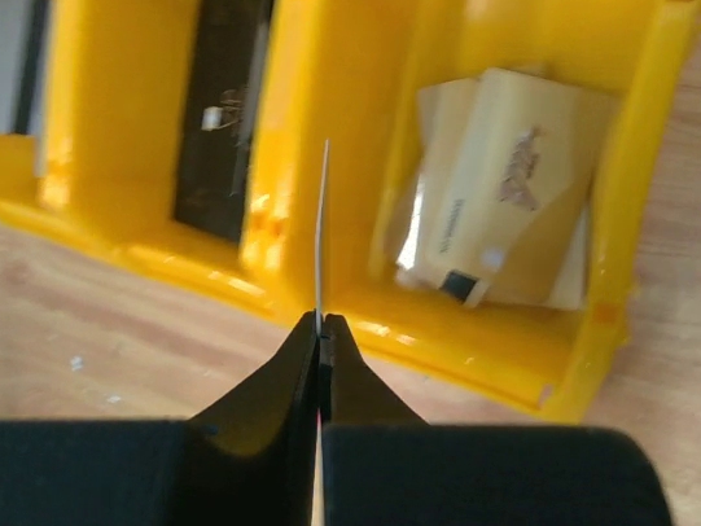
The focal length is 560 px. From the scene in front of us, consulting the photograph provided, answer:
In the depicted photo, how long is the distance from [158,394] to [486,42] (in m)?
0.28

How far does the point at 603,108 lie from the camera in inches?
8.43

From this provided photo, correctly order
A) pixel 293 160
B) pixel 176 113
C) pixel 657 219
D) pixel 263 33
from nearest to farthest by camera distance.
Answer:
1. pixel 293 160
2. pixel 657 219
3. pixel 263 33
4. pixel 176 113

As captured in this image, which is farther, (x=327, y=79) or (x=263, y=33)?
(x=263, y=33)

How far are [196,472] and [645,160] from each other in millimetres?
153

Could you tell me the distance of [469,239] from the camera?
0.783 feet

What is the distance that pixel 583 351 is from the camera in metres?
0.16

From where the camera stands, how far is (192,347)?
33.5 centimetres

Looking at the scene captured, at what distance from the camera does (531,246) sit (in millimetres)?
230

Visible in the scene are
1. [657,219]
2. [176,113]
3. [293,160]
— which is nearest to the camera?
[293,160]

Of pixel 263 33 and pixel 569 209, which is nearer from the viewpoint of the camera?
pixel 569 209

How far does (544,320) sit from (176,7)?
0.759ft

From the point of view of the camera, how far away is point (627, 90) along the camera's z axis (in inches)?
8.33

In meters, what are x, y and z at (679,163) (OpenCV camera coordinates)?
(0.125, -0.038, 0.211)

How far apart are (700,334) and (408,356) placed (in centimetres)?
11.2

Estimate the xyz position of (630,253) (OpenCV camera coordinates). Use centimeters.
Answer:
(7.9, -0.3, 15.7)

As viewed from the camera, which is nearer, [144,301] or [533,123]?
[533,123]

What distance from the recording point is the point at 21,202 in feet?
1.09

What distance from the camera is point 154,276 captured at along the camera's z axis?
290 mm

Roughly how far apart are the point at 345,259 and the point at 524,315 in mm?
80

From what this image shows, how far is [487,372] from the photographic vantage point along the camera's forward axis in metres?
0.21

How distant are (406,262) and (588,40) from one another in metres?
0.12

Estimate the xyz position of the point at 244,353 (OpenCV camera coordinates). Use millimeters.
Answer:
(-60, 51, 317)
